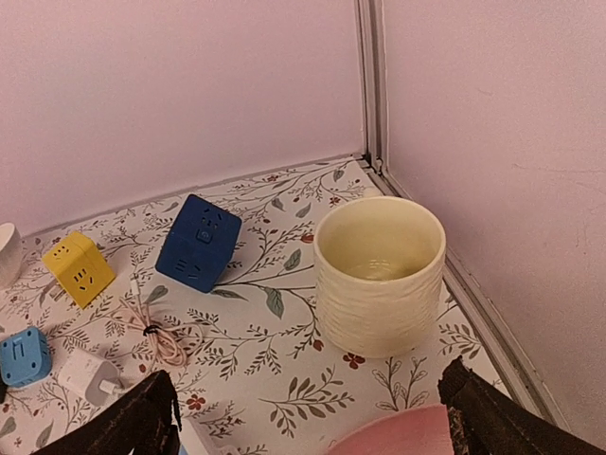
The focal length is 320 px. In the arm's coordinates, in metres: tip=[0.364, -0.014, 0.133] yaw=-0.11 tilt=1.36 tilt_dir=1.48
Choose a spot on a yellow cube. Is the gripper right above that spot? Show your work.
Yellow cube: pixel (78, 268)
Where the gripper would land: below the image
Offset right in the image ≈ -0.253 m
Offset up in the image ≈ 0.158 m
Image right, in the arm's axes = (cos(yaw), sin(yaw)) = (cos(-0.11), sin(-0.11)) = (0.994, -0.110)
Image up, in the arm's axes = (-sin(yaw), cos(yaw)) = (0.110, 0.994)
Move = offset right · image right + offset up · image up = -0.253 · (0.994, -0.110) + 0.158 · (0.110, 0.994) = (-0.234, 0.185) m
New position = tip + move = (0.364, -0.014) + (-0.234, 0.185) = (0.130, 0.171) m
Length of the move = √((-0.234)² + 0.185²) = 0.298 m
Lined up (within 0.02 m)? 0.298 ≥ 0.02, so no
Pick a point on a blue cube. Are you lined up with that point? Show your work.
Blue cube: pixel (199, 243)
Where the gripper would land: below the image
Offset right in the image ≈ -0.097 m
Offset up in the image ≈ 0.158 m
Image right, in the arm's axes = (cos(yaw), sin(yaw)) = (cos(-0.11), sin(-0.11)) = (0.994, -0.110)
Image up, in the arm's axes = (-sin(yaw), cos(yaw)) = (0.110, 0.994)
Move = offset right · image right + offset up · image up = -0.097 · (0.994, -0.110) + 0.158 · (0.110, 0.994) = (-0.079, 0.168) m
New position = tip + move = (0.364, -0.014) + (-0.079, 0.168) = (0.285, 0.154) m
Length of the move = √((-0.079)² + 0.168²) = 0.186 m
Lined up (within 0.02 m)? 0.186 ≥ 0.02, so no
